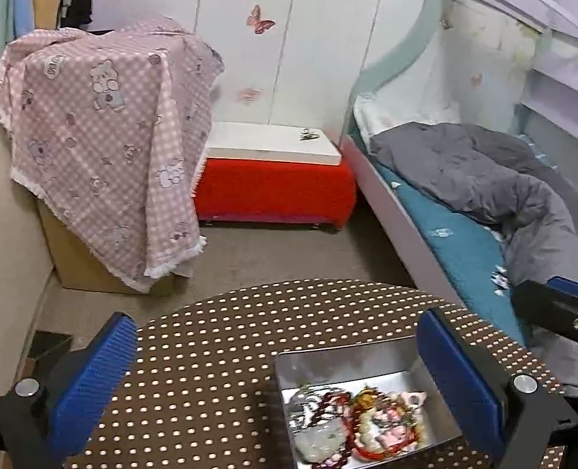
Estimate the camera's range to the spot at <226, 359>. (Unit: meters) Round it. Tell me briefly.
The spot at <226, 359> has a depth from the camera of 0.29 m.
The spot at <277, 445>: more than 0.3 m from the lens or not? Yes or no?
No
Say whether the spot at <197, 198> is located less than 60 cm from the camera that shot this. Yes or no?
No
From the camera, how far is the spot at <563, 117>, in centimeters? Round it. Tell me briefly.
From where the picture was taken, the spot at <563, 117> is about 139 cm away.
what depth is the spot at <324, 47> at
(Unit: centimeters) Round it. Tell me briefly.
Looking through the camera, the spot at <324, 47> is about 139 cm away.
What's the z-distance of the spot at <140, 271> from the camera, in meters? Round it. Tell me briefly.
The camera sees the spot at <140, 271> at a depth of 1.01 m.
